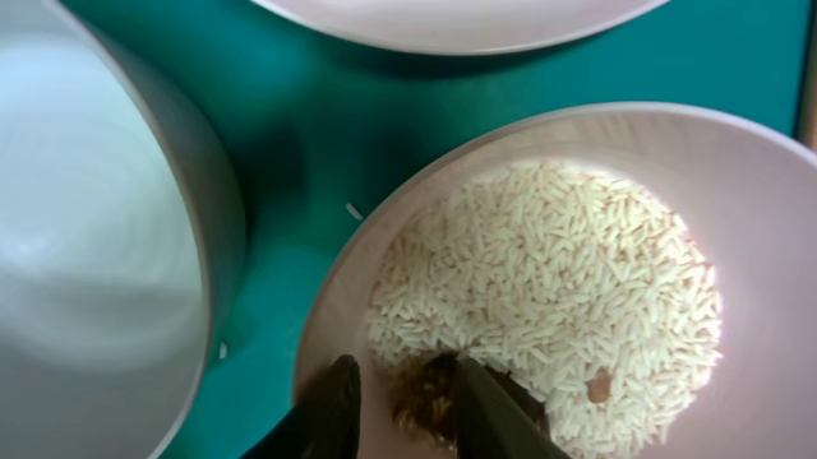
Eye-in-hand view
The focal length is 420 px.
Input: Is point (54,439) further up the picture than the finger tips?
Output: no
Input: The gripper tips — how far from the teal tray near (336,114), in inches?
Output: 2.8
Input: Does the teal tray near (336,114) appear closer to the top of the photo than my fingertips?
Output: yes
